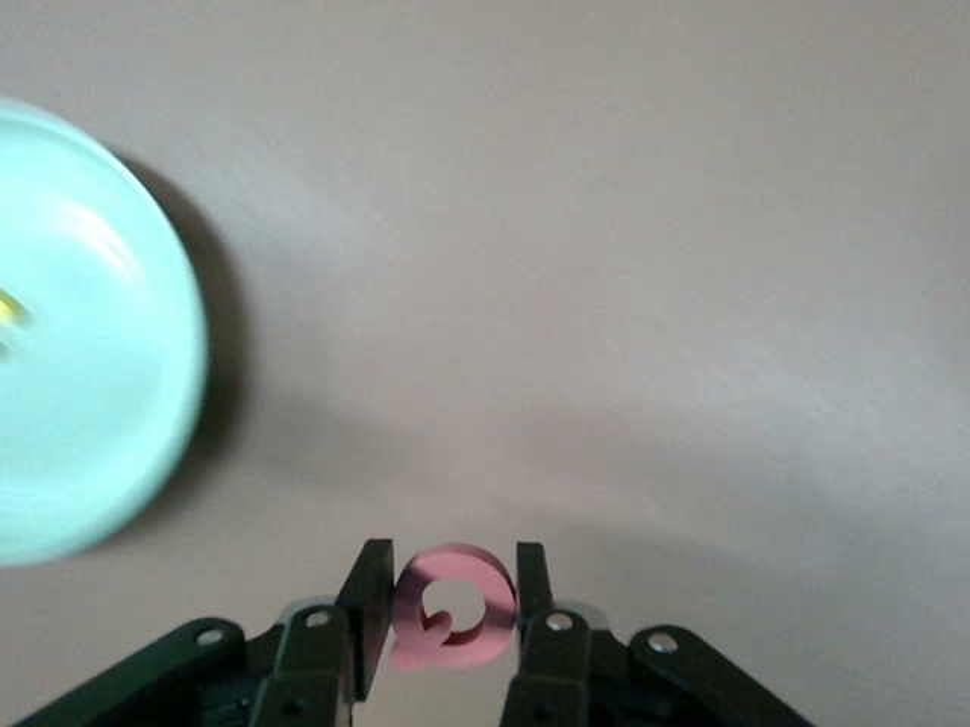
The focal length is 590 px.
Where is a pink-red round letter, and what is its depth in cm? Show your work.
Location: (493, 624)
Edges: (454, 542), (454, 667)
Apparent size = 667 - 542 = 125 px
Real size: about 3.2 cm
Depth = focal length * real size / apparent size = 590 * 3.2 / 125 = 15.1 cm
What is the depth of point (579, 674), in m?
0.101
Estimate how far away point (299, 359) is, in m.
0.273
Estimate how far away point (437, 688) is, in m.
0.281
